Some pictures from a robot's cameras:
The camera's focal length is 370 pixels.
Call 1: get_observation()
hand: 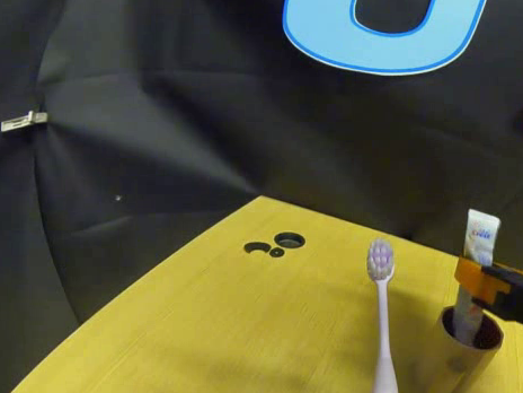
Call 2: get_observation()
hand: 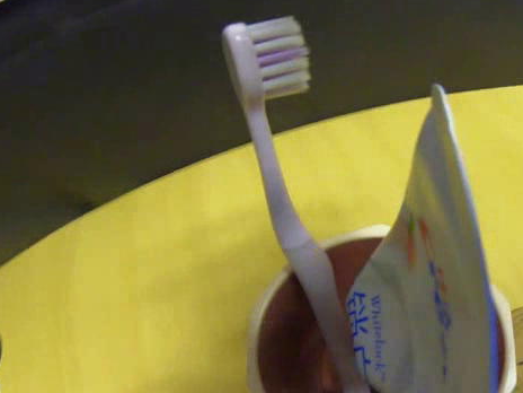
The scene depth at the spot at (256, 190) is 37.2 cm.
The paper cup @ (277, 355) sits 9.4 cm from the camera.
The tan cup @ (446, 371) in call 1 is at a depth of 27.0 cm.
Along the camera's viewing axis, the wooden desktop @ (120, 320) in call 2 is 31.4 cm out.
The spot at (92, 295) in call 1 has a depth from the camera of 72.3 cm.
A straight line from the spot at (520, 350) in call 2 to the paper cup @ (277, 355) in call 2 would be 21.6 cm long.
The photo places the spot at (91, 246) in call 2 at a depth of 39.4 cm.
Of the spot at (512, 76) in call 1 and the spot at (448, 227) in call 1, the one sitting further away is the spot at (448, 227) in call 1.
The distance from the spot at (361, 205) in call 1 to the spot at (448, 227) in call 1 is 16.6 cm.
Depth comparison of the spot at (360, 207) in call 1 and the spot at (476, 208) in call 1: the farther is the spot at (360, 207) in call 1.
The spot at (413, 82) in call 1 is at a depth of 48.1 cm.
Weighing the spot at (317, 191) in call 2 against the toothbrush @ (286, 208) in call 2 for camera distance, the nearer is the toothbrush @ (286, 208) in call 2.
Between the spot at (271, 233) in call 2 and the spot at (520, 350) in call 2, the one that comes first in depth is the spot at (520, 350) in call 2.
